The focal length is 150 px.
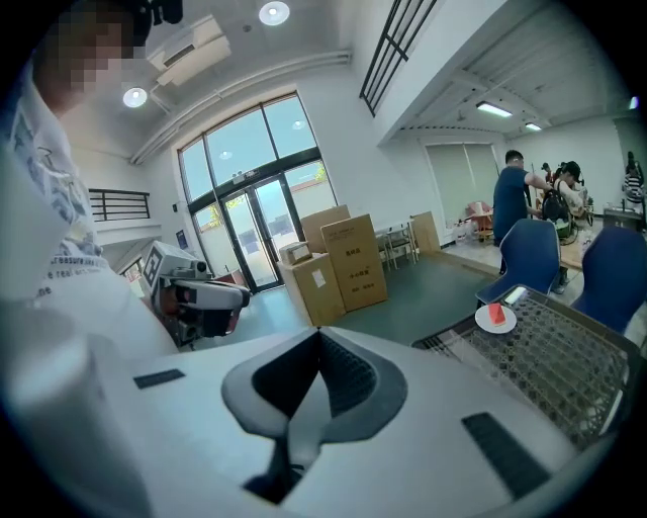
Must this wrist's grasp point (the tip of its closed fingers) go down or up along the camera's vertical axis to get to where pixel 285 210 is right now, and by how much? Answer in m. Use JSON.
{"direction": "up", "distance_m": 1.081}

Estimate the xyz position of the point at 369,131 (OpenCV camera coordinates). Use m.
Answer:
(1.023, -2.718, 2.682)

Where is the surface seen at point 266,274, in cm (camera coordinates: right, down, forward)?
(-138.5, 45.4, 363.8)

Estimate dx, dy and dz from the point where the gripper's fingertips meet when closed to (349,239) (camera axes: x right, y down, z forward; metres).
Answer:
(0.309, -0.245, 1.574)

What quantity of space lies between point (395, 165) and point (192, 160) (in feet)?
16.709

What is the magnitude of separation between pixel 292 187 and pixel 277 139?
1.230 m

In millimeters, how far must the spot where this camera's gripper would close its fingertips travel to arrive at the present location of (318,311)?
1629

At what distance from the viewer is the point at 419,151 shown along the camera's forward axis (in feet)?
9.070

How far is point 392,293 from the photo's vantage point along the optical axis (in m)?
1.881

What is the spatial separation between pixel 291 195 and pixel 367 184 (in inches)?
65.46

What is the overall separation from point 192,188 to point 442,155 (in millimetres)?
6473

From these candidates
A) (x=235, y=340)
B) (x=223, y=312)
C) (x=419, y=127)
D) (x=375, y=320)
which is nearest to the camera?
(x=223, y=312)

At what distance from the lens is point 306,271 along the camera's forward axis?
1.561 meters

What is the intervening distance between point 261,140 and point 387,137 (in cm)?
275.8

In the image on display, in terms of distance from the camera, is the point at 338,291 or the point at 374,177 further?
the point at 374,177

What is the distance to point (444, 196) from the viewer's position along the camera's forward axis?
3.044 meters

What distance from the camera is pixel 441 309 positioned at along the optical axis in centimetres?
131.1

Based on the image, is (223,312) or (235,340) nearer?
(223,312)

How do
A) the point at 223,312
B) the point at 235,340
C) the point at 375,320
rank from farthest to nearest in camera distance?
the point at 235,340 > the point at 375,320 > the point at 223,312

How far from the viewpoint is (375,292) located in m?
1.788

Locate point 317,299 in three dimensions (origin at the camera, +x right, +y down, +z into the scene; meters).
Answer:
(-0.048, 0.478, 1.632)

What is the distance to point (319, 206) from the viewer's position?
3.303m

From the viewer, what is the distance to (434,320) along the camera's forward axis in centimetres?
121.7

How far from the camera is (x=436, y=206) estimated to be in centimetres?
302.1

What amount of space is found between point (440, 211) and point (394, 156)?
1687 millimetres

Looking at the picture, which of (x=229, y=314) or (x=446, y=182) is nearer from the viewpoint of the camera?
(x=229, y=314)

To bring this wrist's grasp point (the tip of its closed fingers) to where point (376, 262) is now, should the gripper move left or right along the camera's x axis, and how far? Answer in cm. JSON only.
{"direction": "right", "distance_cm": 64.4}
